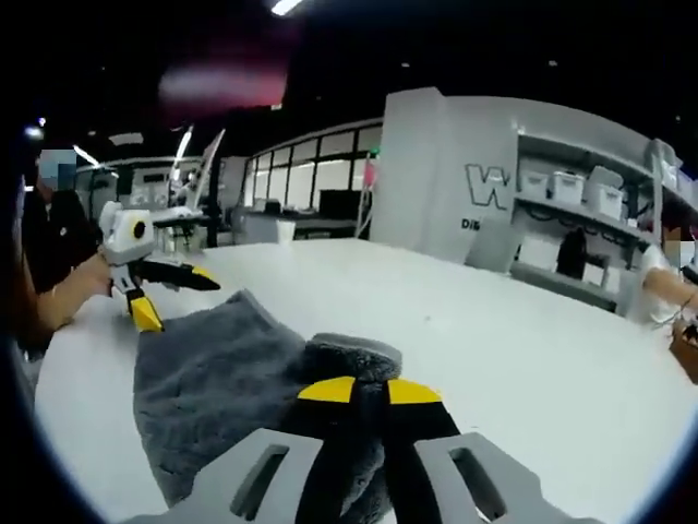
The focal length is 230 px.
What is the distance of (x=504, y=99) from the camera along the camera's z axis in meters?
1.797

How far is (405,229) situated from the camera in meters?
2.789

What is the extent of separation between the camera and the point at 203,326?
184mm

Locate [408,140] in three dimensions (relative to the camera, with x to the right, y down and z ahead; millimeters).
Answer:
(592, -1683, 2542)

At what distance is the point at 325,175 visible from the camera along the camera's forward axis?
4225 mm

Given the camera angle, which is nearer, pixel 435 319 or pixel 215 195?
pixel 435 319

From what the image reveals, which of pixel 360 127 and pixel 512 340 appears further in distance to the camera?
pixel 360 127

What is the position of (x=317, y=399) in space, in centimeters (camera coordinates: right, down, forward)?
(-1.8, 5.2, 8.4)

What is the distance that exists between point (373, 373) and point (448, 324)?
0.283 metres

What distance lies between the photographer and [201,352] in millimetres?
151

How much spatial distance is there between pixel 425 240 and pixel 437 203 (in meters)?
0.482

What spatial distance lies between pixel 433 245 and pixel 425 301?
244.9 cm

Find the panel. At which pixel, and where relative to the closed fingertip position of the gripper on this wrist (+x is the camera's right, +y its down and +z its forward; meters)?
[458, 175], offset (1.144, -1.223, 2.284)

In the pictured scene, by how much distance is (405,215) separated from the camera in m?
2.758

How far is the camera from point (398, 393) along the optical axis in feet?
0.297

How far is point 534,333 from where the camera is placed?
0.345 metres

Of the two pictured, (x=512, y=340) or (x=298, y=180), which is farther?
(x=298, y=180)

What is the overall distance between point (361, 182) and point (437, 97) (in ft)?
6.464
